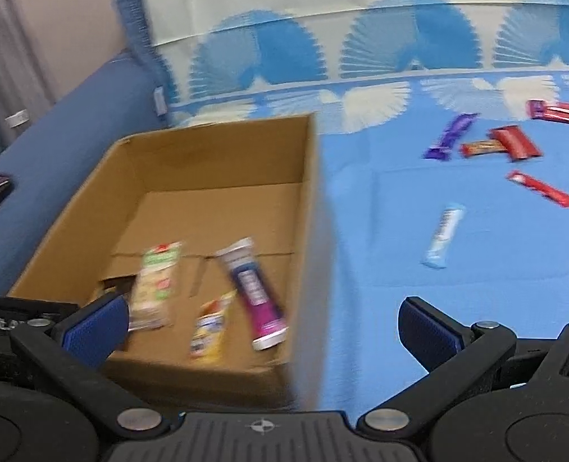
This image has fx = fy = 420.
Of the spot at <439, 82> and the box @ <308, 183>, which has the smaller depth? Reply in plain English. Weighing the spot at <439, 82> against the box @ <308, 183> for camera distance, the nearer is the box @ <308, 183>.
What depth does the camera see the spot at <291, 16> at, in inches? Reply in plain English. In this image, the depth of the spot at <291, 16> is roughly 27.9 in.
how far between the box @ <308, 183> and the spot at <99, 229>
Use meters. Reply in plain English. A string stretched from the box @ <308, 183> to the spot at <99, 229> would measure 0.285 m.
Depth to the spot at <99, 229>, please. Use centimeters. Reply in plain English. The distance from the camera to the spot at <99, 229> is 50.4 cm.
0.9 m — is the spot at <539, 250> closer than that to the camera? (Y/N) Y
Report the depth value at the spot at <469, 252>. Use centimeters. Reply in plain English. Relative to the camera, the spot at <469, 252> sits at a depth of 45.3 cm.
